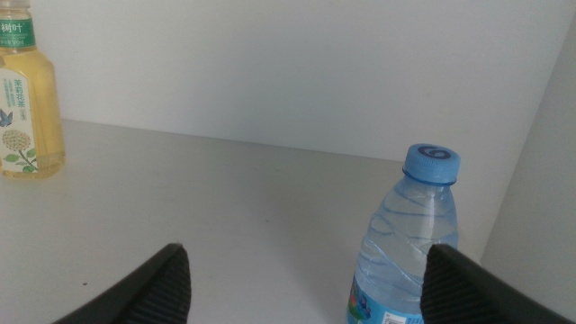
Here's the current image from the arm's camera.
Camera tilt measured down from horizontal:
25°
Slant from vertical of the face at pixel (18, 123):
1°
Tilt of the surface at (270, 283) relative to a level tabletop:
0°
